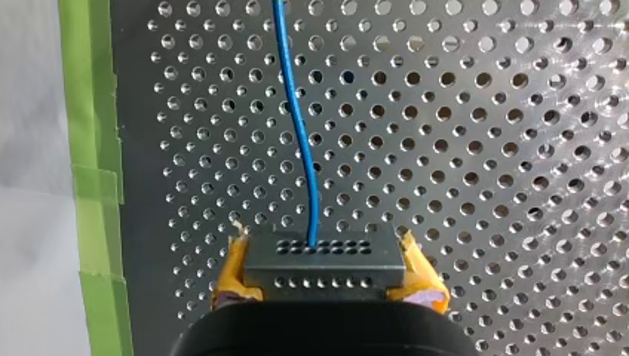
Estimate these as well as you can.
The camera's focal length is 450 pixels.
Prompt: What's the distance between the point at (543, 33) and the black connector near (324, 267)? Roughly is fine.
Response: roughly 21 cm

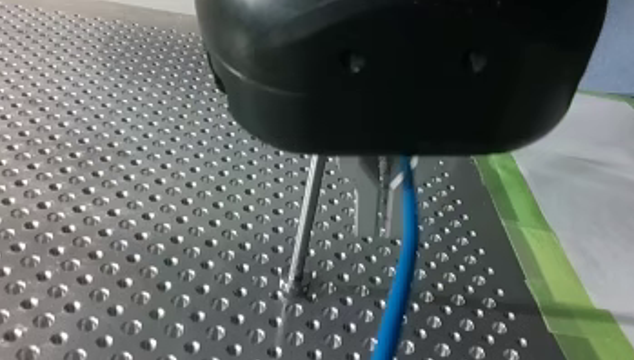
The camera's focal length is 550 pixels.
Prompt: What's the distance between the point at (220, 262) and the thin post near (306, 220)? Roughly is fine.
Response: roughly 7 cm

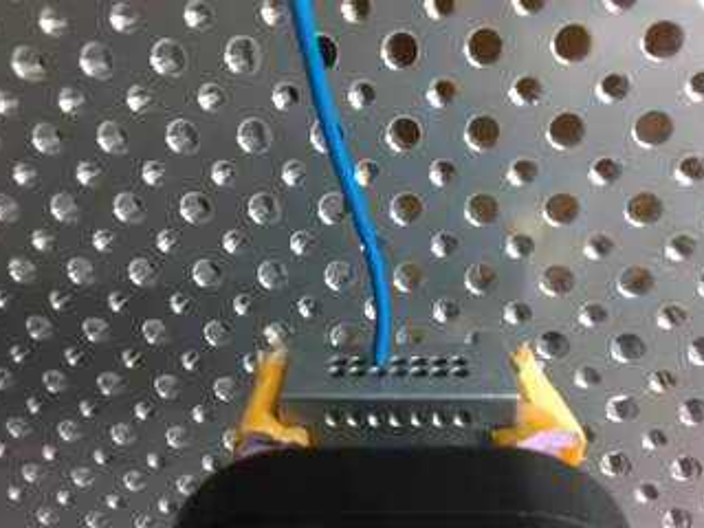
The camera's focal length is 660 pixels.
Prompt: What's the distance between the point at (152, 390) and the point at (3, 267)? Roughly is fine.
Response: roughly 6 cm

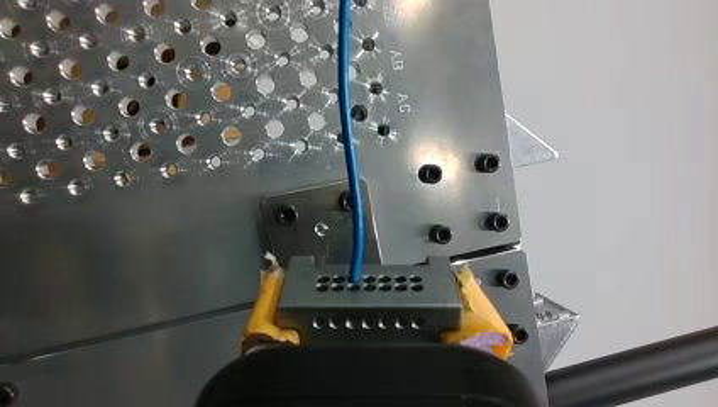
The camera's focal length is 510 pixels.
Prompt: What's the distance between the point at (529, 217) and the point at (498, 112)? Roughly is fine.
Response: roughly 8 cm

